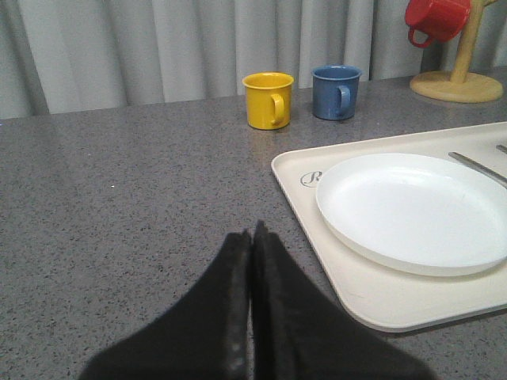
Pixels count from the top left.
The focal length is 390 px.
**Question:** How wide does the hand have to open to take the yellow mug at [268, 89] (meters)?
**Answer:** Roughly 0.066 meters.

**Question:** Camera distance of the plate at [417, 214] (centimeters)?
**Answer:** Roughly 38.5 centimeters.

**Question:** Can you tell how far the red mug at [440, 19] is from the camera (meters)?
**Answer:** Roughly 0.618 meters.

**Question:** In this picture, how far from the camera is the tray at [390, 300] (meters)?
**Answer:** Roughly 0.296 meters.

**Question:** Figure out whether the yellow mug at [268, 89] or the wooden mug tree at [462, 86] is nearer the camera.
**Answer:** The yellow mug.

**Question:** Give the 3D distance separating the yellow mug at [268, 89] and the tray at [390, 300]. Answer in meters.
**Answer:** Roughly 0.344 meters.

